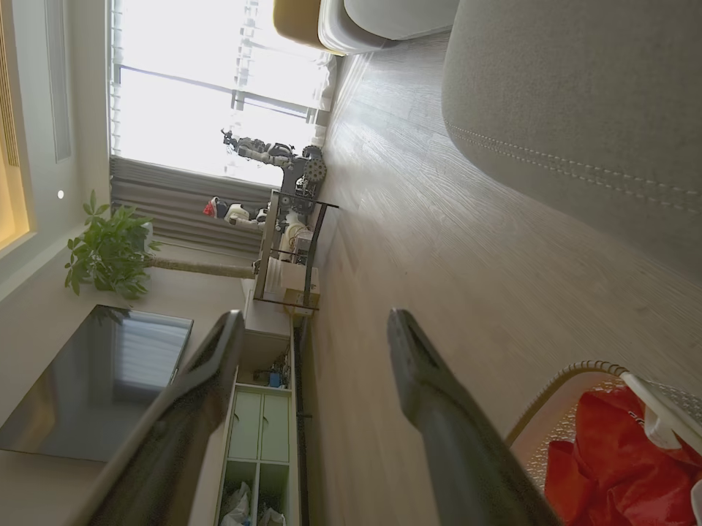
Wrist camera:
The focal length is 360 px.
| the surface at 85,351 camera range | 2.3 m |
| the surface at 315,198 camera range | 3.6 m |
| the surface at 472,334 camera range | 0.8 m |
